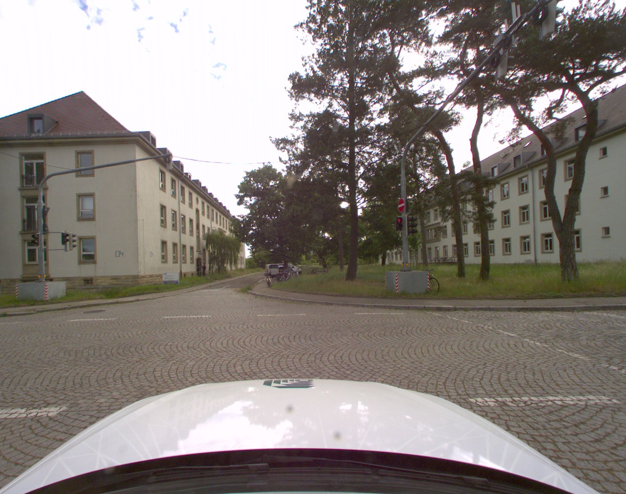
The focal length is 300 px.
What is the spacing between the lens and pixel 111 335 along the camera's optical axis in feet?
21.5

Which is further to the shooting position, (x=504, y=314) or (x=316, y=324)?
(x=504, y=314)

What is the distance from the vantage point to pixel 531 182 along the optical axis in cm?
3770

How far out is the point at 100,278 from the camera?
22760 mm

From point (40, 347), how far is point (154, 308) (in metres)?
5.66

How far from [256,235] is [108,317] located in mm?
23571

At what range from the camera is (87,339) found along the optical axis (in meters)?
6.09

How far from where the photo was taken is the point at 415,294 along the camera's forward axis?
12940 millimetres

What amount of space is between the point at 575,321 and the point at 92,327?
471 inches

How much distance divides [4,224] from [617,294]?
37.4 m

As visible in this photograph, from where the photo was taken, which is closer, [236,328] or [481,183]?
[236,328]

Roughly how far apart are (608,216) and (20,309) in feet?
139

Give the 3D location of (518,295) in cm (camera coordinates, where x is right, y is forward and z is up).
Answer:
(756, 1209, -183)

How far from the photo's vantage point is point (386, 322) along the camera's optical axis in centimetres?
759

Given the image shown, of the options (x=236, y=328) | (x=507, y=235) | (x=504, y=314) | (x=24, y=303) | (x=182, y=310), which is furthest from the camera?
(x=507, y=235)

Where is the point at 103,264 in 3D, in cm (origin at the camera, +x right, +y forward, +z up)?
(-1689, 2287, -139)

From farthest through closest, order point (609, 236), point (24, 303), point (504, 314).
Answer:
point (609, 236), point (24, 303), point (504, 314)

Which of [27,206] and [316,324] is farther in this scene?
[27,206]

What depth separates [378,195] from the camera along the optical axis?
766 inches

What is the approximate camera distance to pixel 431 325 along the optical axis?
719 cm

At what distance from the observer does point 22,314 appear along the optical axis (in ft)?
37.3

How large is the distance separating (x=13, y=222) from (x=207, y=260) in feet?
78.7

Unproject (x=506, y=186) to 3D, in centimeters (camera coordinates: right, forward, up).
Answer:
(2422, 4174, 740)
